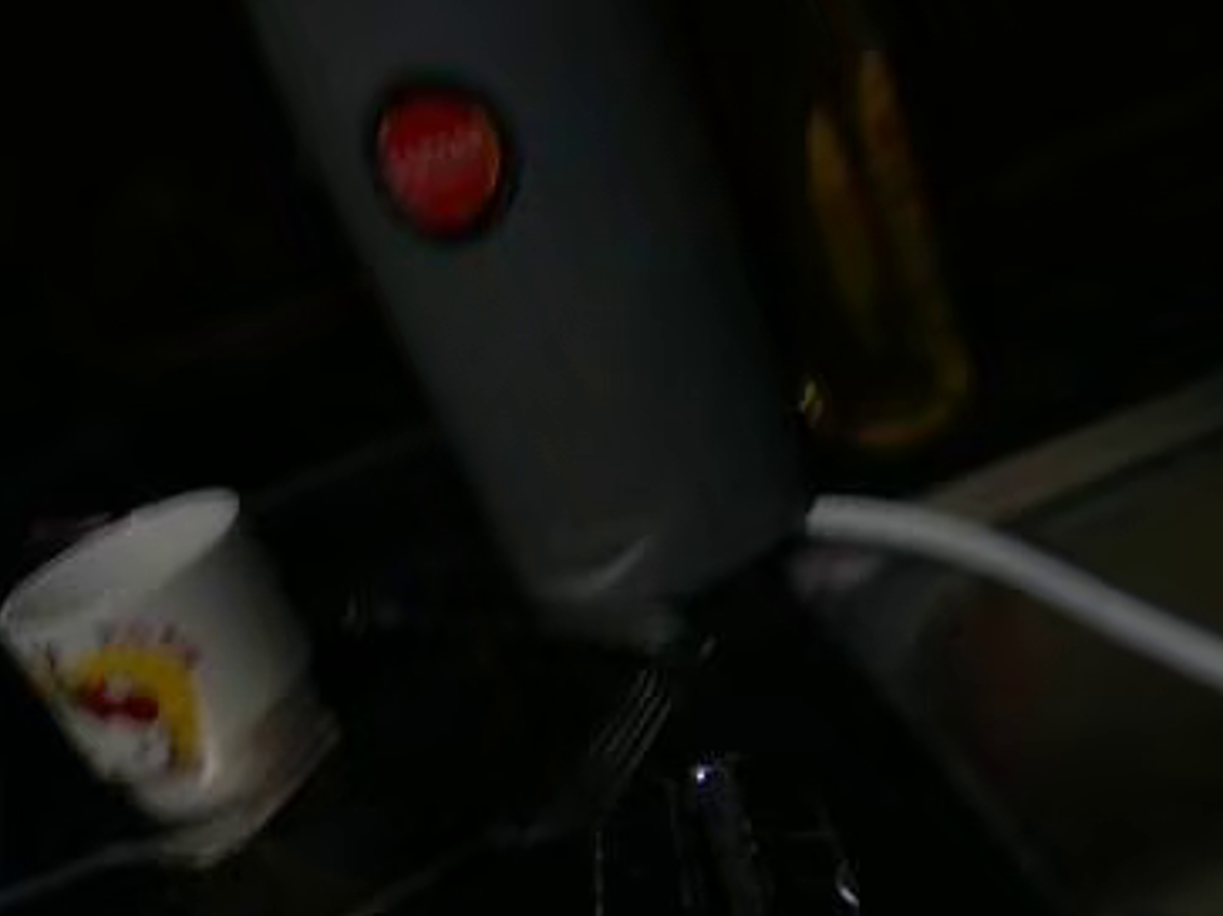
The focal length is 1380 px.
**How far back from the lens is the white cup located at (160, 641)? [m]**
about 0.418 meters

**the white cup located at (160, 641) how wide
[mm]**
about 80 millimeters

